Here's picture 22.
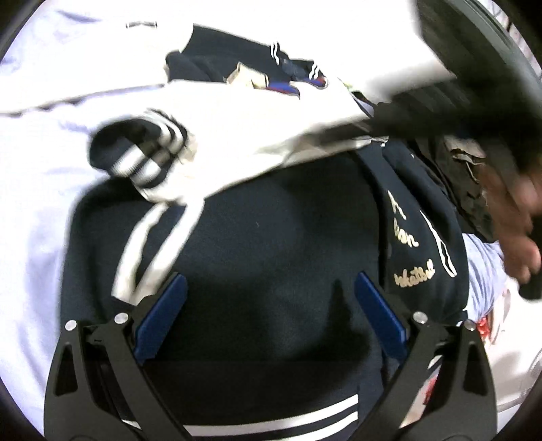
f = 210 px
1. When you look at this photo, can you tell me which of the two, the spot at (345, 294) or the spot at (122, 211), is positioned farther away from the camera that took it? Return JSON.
{"estimate": "spot at (345, 294)"}
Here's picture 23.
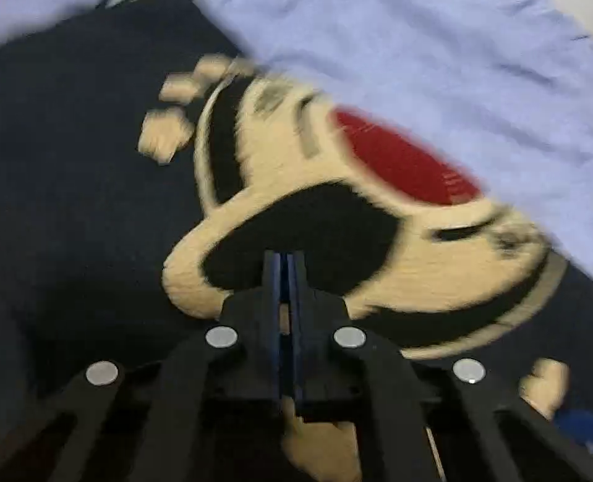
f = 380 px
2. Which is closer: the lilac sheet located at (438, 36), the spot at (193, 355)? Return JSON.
{"estimate": "spot at (193, 355)"}
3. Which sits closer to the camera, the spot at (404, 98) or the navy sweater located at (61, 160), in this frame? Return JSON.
{"estimate": "navy sweater located at (61, 160)"}
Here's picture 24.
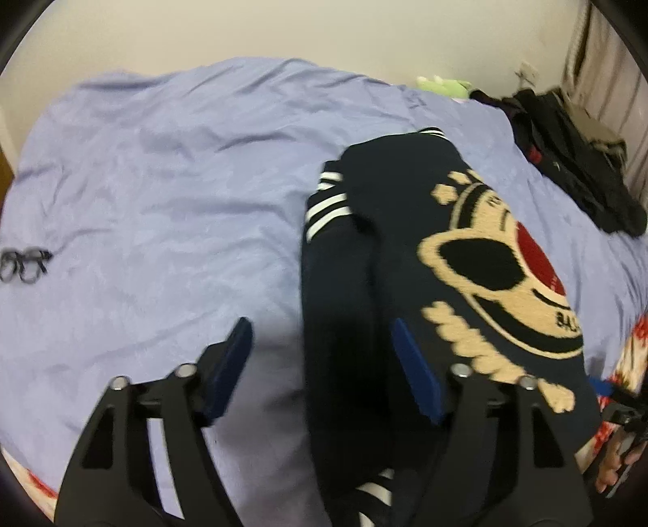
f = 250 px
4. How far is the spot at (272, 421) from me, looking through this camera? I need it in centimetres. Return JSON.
{"estimate_cm": 15.4}
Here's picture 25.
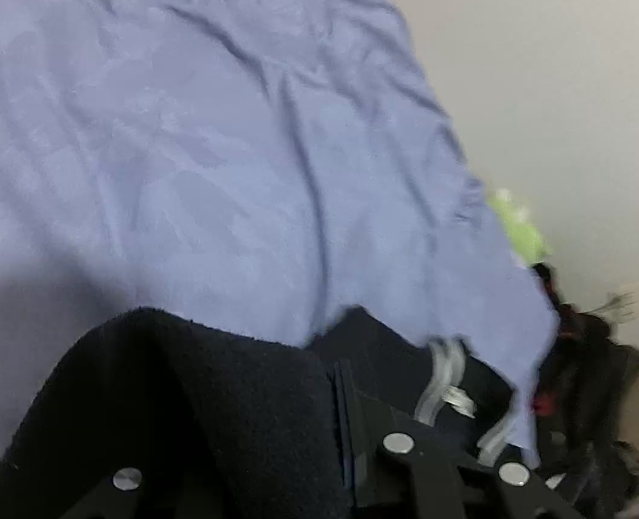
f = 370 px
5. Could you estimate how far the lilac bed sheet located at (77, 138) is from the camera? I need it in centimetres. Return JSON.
{"estimate_cm": 13.8}
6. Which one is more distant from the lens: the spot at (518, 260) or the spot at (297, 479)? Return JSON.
{"estimate": "spot at (518, 260)"}
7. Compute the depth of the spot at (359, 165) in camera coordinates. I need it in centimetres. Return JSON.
{"estimate_cm": 26.2}
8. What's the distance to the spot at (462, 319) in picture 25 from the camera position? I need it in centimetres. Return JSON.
{"estimate_cm": 38.3}
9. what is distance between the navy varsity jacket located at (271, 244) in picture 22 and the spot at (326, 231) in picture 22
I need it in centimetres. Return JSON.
{"estimate_cm": 4.7}
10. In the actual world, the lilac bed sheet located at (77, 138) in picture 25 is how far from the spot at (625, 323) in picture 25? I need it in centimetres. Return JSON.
{"estimate_cm": 137.9}
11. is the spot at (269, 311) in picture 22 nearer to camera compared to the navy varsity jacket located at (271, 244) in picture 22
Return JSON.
{"estimate": true}
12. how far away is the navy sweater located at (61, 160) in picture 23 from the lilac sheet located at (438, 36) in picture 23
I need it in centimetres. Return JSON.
{"estimate_cm": 39.7}
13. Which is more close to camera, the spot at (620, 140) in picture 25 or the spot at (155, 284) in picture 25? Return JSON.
{"estimate": "spot at (155, 284) in picture 25"}
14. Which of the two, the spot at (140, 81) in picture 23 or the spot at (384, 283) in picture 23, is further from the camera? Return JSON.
{"estimate": "spot at (140, 81) in picture 23"}
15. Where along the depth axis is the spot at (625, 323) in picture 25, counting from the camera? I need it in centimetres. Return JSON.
{"estimate_cm": 90.8}
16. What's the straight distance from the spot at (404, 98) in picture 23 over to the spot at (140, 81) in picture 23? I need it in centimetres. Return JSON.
{"estimate_cm": 23.7}
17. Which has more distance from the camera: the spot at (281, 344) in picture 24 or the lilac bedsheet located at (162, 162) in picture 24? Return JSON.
{"estimate": "lilac bedsheet located at (162, 162) in picture 24"}
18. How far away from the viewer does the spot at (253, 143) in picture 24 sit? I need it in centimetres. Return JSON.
{"estimate_cm": 28.1}
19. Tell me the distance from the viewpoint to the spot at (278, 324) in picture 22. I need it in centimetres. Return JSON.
{"estimate_cm": 10.9}
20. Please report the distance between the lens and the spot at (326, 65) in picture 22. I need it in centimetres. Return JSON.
{"estimate_cm": 66.8}
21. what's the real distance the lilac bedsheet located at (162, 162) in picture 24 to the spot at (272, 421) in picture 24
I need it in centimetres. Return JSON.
{"estimate_cm": 33.5}
